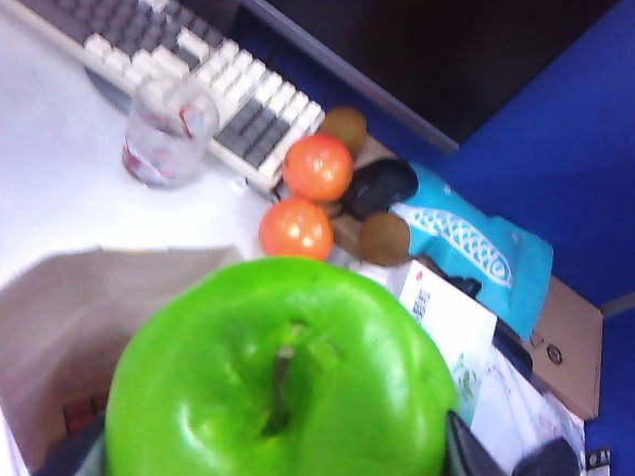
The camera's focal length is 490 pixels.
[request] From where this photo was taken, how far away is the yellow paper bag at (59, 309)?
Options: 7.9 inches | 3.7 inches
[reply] 7.9 inches
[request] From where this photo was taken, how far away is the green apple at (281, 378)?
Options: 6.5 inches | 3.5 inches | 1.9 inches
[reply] 3.5 inches
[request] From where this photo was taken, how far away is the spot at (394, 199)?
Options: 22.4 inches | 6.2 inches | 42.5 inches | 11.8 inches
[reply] 22.4 inches
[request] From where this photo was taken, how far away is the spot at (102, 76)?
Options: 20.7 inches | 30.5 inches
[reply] 20.7 inches
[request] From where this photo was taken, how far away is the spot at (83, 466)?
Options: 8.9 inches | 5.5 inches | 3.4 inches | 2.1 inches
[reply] 3.4 inches
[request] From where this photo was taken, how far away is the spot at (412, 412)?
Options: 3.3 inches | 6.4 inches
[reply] 3.3 inches
